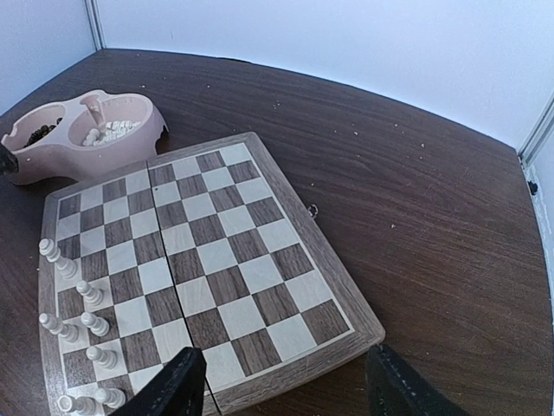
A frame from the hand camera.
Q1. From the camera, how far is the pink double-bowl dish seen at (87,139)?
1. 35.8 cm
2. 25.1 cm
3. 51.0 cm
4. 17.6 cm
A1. 1.

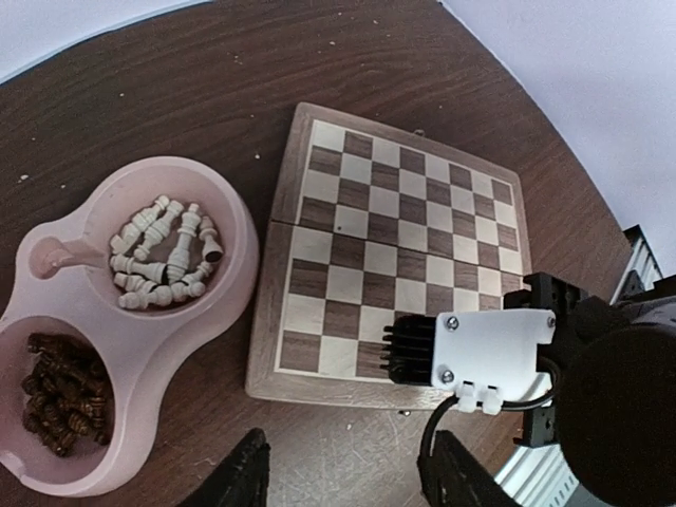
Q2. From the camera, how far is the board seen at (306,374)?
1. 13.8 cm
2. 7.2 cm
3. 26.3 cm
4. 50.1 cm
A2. 3.

